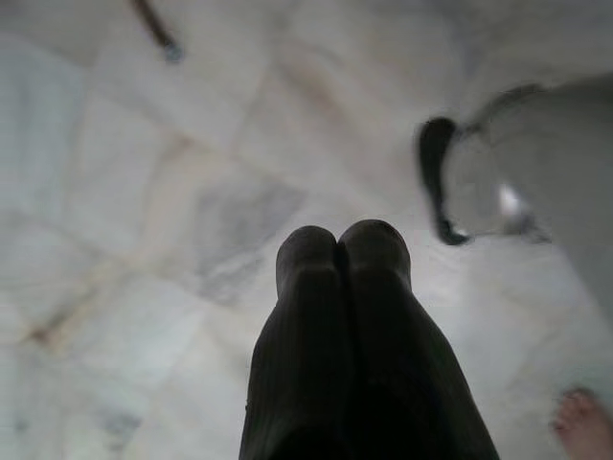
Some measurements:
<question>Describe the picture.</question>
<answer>A dark two-fingered gripper points down at a pale marble-like floor, with a grey object with a black curved part on the right, part of a bare foot at the bottom right, and a thin brown rod at the top left.</answer>
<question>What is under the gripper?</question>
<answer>A marble-like floor</answer>
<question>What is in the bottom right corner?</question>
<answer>Part of a bare foot</answer>
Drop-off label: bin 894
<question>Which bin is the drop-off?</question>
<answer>The drop-off is bin 894.</answer>
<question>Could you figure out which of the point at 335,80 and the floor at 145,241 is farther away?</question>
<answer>The floor at 145,241.</answer>
